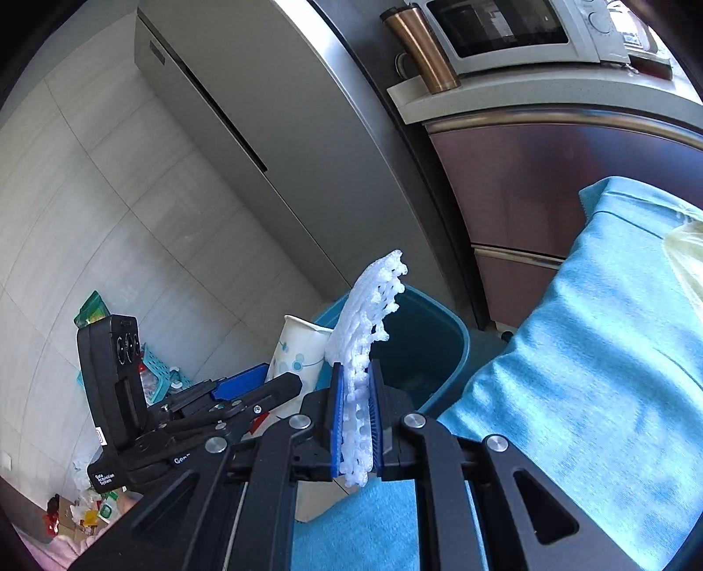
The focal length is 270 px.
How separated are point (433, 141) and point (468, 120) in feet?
0.319

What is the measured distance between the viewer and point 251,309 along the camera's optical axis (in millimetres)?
1323

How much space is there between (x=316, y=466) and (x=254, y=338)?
4.648ft

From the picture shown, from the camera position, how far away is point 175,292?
1.065 metres

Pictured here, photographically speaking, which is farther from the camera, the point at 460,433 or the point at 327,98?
the point at 327,98

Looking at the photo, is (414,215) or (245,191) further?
(245,191)

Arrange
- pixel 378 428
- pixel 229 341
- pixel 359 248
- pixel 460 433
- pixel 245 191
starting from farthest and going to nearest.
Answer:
1. pixel 229 341
2. pixel 245 191
3. pixel 359 248
4. pixel 460 433
5. pixel 378 428

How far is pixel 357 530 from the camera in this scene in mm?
108

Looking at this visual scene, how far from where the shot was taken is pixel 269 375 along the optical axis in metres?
0.202

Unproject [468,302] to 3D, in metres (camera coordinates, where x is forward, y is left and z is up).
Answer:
(0.762, -0.346, 0.005)

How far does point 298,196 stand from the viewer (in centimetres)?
78.4

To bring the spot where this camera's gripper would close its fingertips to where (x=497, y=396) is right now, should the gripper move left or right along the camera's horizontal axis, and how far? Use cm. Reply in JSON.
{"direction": "right", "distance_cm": 7.4}

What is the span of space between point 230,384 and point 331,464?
0.187 metres

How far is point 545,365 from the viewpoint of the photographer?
0.378 feet

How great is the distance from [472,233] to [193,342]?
1278 millimetres

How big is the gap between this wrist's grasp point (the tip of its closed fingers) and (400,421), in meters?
0.055

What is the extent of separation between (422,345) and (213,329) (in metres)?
1.190

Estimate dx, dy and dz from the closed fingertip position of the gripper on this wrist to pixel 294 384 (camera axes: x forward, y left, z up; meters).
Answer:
(0.054, 0.043, -0.021)

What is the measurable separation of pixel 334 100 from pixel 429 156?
24.2cm

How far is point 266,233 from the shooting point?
1.267 metres

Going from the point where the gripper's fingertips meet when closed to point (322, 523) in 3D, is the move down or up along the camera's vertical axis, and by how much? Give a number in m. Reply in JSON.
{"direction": "down", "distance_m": 0.092}

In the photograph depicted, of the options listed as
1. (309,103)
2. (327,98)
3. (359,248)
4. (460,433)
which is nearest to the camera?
(460,433)

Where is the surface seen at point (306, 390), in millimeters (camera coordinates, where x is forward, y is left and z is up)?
(193, 35, -64)

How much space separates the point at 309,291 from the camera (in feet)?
4.902

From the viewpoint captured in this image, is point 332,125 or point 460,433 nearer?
point 460,433

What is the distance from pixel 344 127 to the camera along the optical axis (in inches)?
17.43

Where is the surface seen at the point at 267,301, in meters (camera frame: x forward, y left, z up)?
(1.367, 0.452, 0.016)
